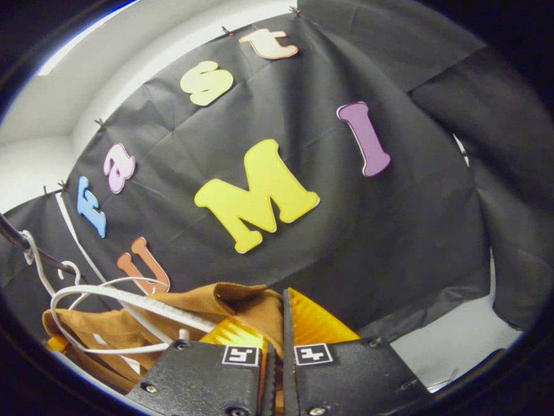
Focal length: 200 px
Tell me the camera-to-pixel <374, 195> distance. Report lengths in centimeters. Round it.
approx. 64 centimetres
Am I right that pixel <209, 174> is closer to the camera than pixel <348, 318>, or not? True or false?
true
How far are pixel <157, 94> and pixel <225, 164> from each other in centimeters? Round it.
approx. 52 centimetres
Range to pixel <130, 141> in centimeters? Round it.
approx. 60 centimetres
